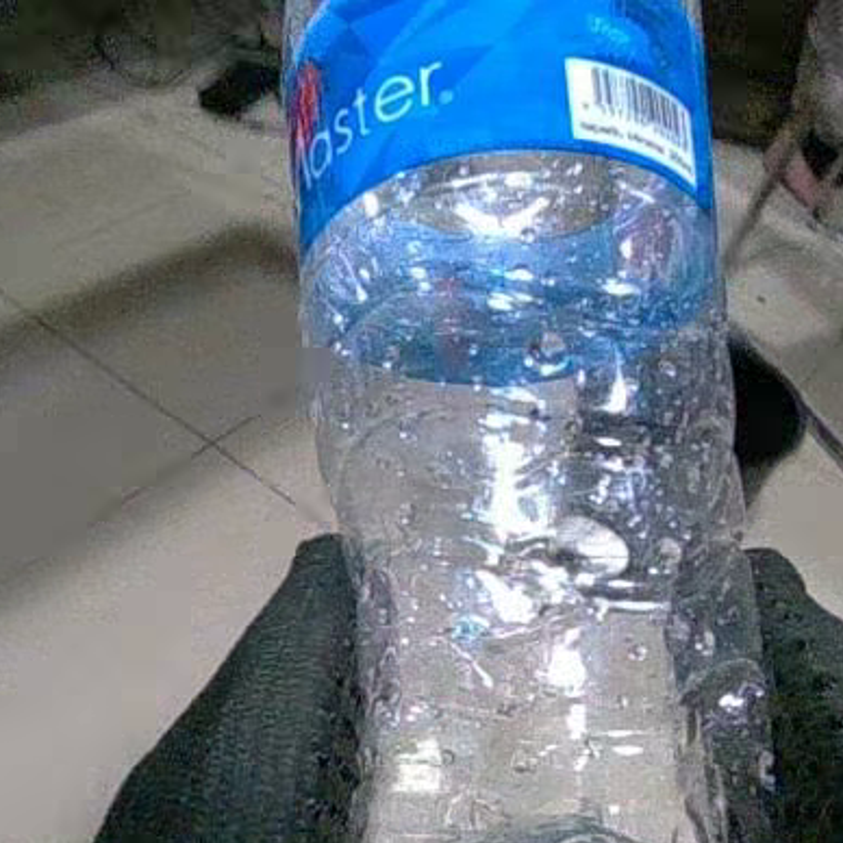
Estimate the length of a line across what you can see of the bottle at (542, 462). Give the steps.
Actual size ≈ 4.2 cm
Edge pixels: (325, 479), (732, 448)
Size in pixels = √((732 - 325)² + (479 - 448)²) = 408 px
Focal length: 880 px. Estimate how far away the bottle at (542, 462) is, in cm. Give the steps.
Distance from the camera = focal length · actual size / size in pixels = 880 · 4.2 / 408 = 9.1 cm
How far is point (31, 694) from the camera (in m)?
0.885
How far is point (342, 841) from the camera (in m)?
0.074
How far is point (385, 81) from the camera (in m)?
0.085
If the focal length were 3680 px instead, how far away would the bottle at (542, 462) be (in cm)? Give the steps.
Distance from the camera = focal length · actual size / size in pixels = 3680 · 4.2 / 408 = 37.9 cm
